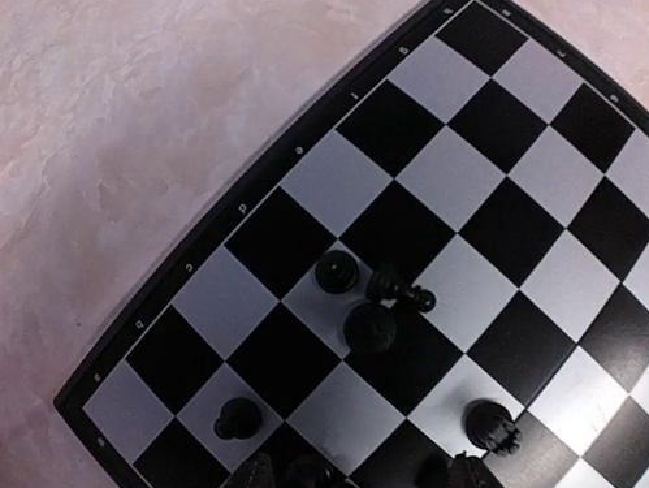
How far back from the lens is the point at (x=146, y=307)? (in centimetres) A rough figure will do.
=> That's 18 cm.
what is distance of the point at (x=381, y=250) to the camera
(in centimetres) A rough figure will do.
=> The depth is 17 cm.
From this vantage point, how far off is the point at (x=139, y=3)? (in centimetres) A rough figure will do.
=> Roughly 23 cm from the viewpoint.
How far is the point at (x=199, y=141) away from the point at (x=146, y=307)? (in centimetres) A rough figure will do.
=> I'd say 8 cm.
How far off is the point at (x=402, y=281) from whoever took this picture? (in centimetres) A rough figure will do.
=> Close to 16 cm.
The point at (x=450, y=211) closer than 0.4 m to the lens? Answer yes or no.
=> Yes.
